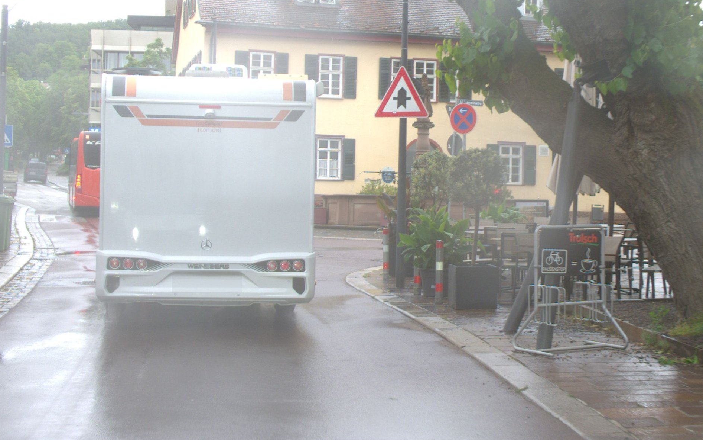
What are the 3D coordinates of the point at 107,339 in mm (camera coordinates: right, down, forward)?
(-2390, 1162, 12481)

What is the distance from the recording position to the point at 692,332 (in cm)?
1155

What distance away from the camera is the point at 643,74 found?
10707 millimetres

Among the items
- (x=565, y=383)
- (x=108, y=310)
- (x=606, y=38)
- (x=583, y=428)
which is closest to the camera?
(x=583, y=428)

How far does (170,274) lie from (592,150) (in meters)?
4.27

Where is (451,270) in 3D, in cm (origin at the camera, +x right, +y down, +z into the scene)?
(123, 62, 1574)

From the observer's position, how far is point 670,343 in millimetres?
11612

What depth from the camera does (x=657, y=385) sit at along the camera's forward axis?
9.76 metres

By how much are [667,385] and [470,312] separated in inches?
207

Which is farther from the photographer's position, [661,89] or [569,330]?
[569,330]

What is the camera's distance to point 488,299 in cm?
1524

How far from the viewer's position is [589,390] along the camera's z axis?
31.5 ft

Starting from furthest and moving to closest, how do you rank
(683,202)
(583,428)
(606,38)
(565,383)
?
(683,202) → (606,38) → (565,383) → (583,428)

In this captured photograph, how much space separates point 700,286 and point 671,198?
0.86m

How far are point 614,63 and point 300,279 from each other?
3742mm

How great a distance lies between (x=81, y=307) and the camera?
15394 millimetres

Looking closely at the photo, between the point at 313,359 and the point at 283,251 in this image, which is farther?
the point at 283,251

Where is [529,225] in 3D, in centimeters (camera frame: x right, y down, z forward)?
(284, 9, 2030)

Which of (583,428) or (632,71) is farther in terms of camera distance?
(632,71)

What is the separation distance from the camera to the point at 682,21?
1132 centimetres

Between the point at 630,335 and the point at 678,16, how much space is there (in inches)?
111

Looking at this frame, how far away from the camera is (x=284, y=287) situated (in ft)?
42.0

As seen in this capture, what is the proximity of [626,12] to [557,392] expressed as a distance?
10.5 feet
